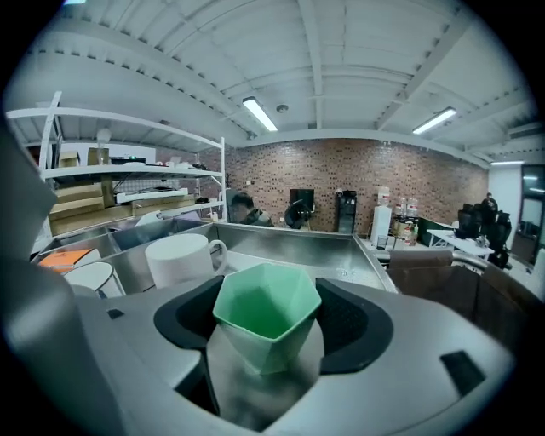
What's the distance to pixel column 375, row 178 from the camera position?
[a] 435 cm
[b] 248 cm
[b] 248 cm
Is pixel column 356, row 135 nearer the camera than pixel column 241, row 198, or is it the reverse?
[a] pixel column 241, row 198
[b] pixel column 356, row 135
[a] pixel column 241, row 198
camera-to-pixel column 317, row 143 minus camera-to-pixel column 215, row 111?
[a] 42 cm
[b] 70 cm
[b] 70 cm
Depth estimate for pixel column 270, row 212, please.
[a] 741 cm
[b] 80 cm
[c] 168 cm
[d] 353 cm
[d] 353 cm
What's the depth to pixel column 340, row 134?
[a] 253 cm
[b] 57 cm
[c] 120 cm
[a] 253 cm
